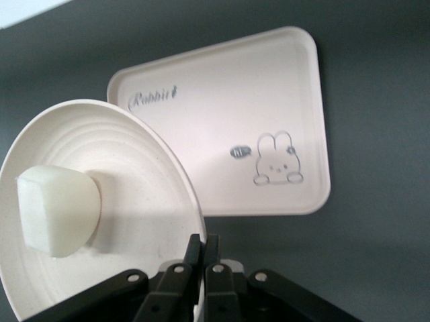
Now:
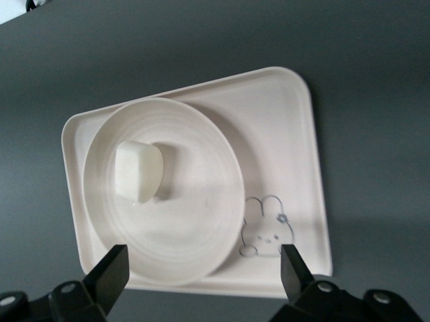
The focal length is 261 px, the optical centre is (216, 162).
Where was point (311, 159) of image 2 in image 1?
[316, 101]
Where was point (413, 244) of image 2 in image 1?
[397, 167]
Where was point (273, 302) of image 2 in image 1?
[280, 225]
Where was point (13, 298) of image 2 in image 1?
on the gripper
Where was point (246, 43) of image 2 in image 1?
[267, 13]
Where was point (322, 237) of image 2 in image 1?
[324, 164]
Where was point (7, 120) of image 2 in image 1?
[59, 81]
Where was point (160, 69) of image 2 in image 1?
[196, 35]
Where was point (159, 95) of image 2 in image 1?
[194, 55]
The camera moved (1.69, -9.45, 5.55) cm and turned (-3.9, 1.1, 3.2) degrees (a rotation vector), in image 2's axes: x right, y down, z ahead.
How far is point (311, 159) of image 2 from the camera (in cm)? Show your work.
Match in image 1: (316, 101)
Lens distortion: small
Without the rotation = (316, 101) rotated by (3.9, -1.1, -3.2) degrees = (308, 77)
Shift in y = 77 - 159 = -82 px
Pixels from centre = 77 - 162 = -85 px
Depth = (focal length * move down - pixels from centre * move ahead) / shift = (261 * (-9.45) - (-85) * 5.55) / (-82) = (-2466.45 - (-471.75)) / (-82) = -1994.7 / (-82) = 24.3 cm
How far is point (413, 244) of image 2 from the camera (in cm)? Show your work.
Match in image 1: (397, 167)
Lens distortion: small
Without the rotation = (397, 167) rotated by (3.9, -1.1, -3.2) degrees = (390, 139)
Shift in y = 139 - 244 = -105 px
Pixels from centre = 139 - 162 = -23 px
Depth = (focal length * move down - pixels from centre * move ahead) / shift = (261 * (-9.45) - (-23) * 5.55) / (-105) = (-2466.45 - (-127.65)) / (-105) = -2338.8 / (-105) = 22.3 cm
